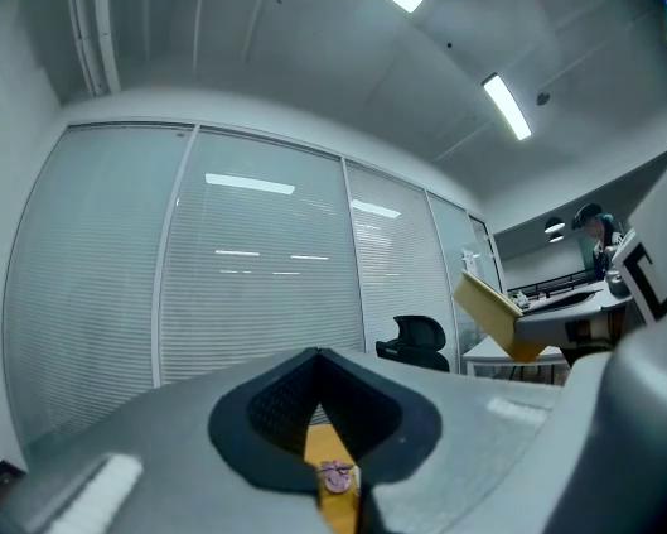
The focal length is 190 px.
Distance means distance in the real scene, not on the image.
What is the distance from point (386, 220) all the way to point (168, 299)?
4.762ft

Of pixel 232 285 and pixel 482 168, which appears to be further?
pixel 482 168

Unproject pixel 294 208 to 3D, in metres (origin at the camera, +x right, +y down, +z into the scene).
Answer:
(-0.225, -0.339, 1.061)

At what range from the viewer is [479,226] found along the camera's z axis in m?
2.62

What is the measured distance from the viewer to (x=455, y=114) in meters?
1.89

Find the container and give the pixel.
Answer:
(497,313)

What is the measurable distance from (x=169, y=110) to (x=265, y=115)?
69.0 centimetres

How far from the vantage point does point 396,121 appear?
6.573 ft

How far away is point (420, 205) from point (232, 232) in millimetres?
1677

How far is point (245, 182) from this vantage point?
0.95 meters

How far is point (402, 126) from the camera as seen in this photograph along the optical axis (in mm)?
2059

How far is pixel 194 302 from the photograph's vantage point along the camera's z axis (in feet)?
2.34

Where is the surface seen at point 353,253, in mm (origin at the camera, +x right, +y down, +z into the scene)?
(127, -86, 1189)

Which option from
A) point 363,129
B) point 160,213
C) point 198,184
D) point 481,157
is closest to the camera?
point 160,213

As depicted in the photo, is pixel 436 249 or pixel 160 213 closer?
pixel 160 213

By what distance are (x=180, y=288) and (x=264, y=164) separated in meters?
0.85

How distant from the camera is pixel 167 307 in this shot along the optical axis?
2.121ft

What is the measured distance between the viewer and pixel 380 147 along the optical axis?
1.69m
